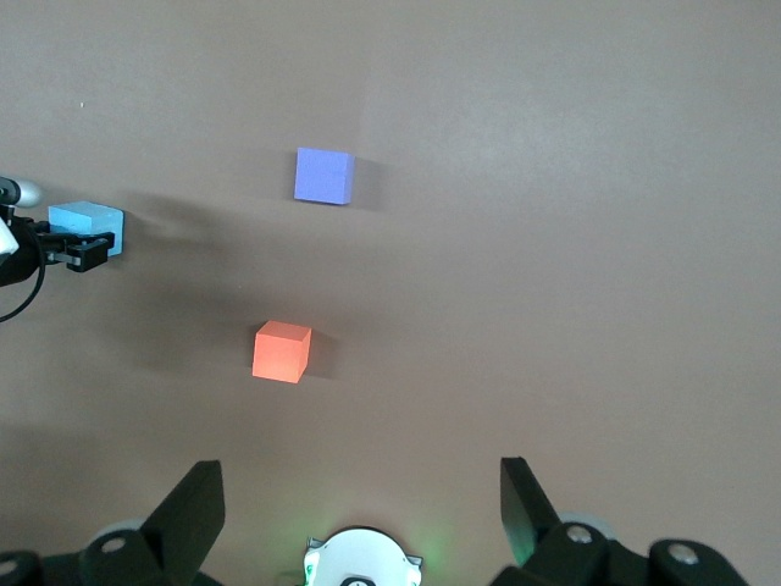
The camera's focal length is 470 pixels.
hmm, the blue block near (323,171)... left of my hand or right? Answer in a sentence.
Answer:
The lateral correction needed for the blue block near (323,171) is to the left.
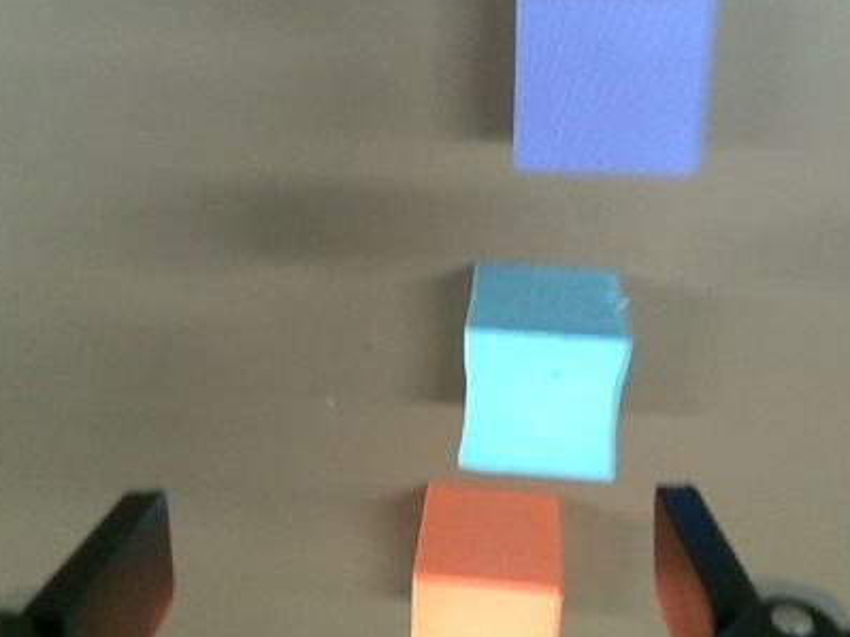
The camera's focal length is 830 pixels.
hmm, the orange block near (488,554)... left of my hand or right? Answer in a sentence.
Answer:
The lateral correction needed for the orange block near (488,554) is to the right.
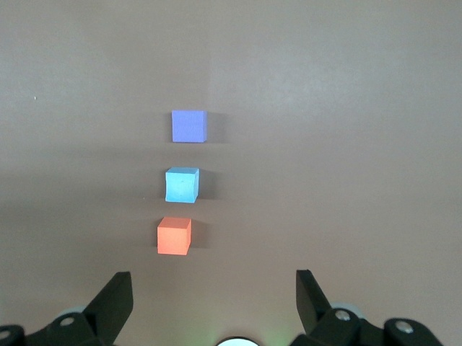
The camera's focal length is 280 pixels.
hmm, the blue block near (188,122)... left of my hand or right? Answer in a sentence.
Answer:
The lateral correction needed for the blue block near (188,122) is to the left.
